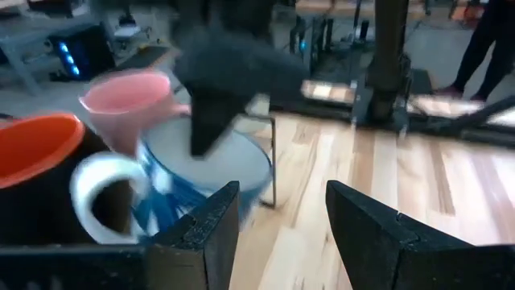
approach-axis distance from the jaw tips to the mug near column 175, row 180	3.0 centimeters
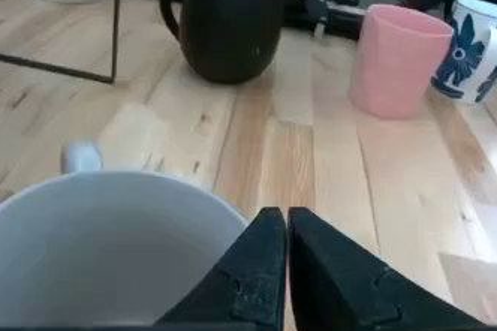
approach-axis distance from the jaw tips to the mug near column 228, row 29	40.3 centimeters
